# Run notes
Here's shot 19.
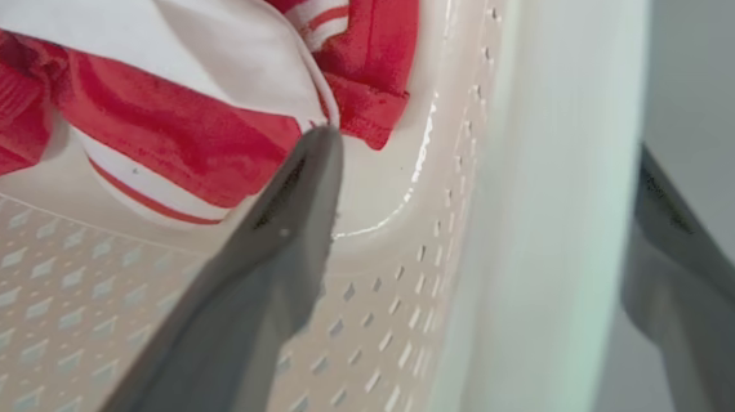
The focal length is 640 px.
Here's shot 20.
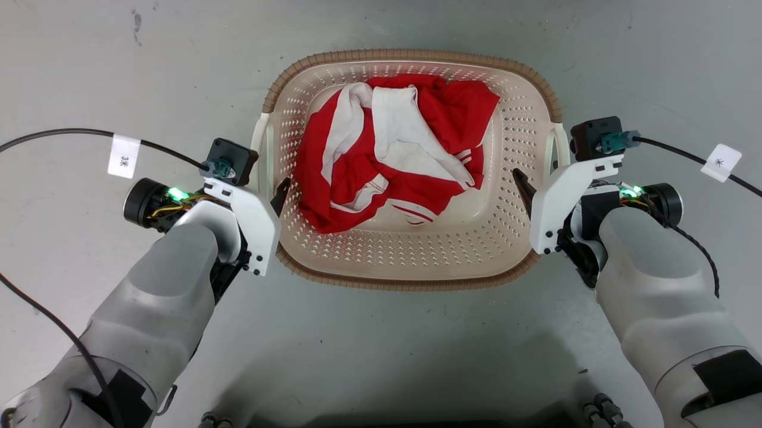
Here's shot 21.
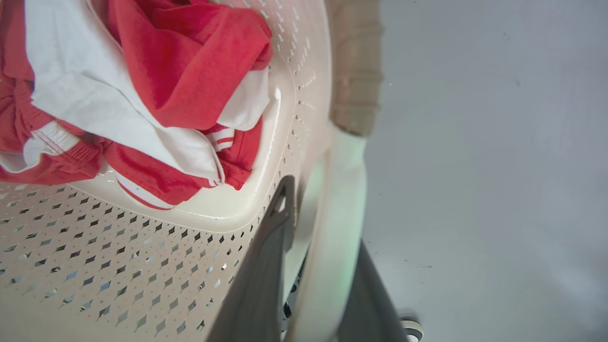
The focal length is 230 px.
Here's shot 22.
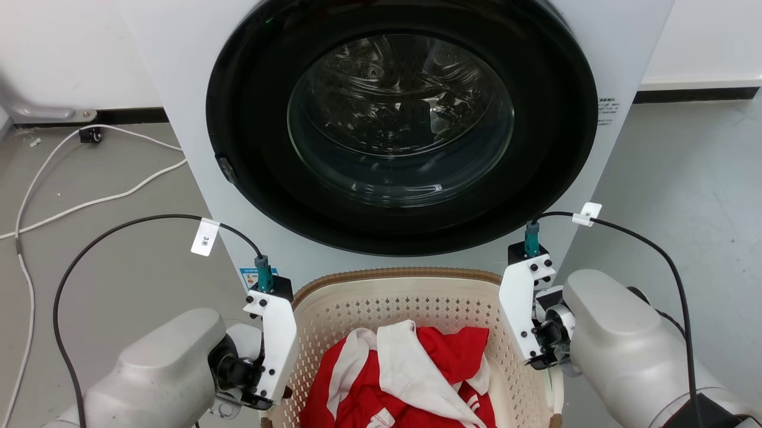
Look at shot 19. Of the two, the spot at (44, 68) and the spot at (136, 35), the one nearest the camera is the spot at (136, 35).
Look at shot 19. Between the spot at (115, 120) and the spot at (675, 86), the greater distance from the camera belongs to the spot at (115, 120).
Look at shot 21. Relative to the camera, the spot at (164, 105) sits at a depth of 0.133 m.
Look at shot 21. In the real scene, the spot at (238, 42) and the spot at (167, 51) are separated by 0.044 m, point to point.
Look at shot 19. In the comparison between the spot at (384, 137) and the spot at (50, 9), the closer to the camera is the spot at (50, 9).
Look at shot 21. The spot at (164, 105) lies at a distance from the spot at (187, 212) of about 0.122 m.
